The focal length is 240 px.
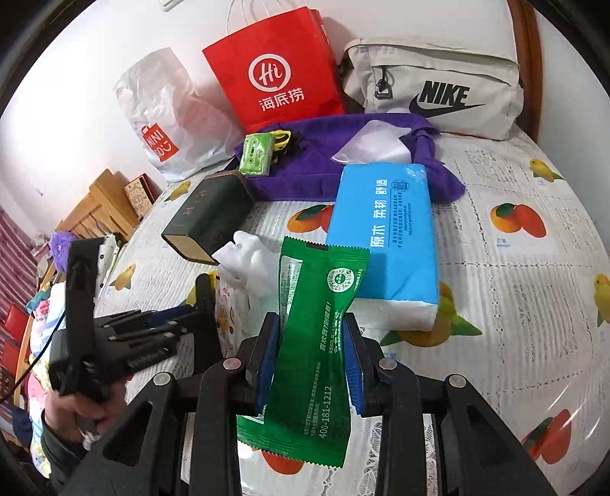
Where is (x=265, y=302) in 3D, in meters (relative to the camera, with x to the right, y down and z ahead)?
(-0.041, 0.040, 0.215)

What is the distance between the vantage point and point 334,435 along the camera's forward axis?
3.25 inches

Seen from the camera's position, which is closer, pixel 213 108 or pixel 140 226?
pixel 213 108

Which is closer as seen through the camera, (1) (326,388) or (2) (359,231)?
(1) (326,388)

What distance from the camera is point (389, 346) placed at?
0.563 ft

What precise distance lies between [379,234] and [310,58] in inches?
15.14

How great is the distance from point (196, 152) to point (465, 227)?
523 mm

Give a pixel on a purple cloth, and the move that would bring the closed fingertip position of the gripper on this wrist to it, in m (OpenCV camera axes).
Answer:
(305,168), offset (-0.008, -0.181, 0.222)

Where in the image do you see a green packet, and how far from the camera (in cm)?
[316, 343], 10.8 cm

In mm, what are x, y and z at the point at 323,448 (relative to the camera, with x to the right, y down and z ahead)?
(6, 82, 78)

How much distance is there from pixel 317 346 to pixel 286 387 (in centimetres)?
2.5

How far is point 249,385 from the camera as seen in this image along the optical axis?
6.9 cm

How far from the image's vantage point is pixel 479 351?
0.464 feet

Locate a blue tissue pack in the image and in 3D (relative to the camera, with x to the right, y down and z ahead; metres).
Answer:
(385,237), at (0.055, -0.016, 0.164)

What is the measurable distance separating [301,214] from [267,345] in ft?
0.751

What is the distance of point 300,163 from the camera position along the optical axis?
14.49 inches

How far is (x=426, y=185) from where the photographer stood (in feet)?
0.616

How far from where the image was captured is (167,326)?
0.566ft

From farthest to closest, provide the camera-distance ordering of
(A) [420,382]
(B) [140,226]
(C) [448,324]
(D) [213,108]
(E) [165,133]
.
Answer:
(B) [140,226] → (D) [213,108] → (E) [165,133] → (C) [448,324] → (A) [420,382]

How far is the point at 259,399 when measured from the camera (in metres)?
0.066
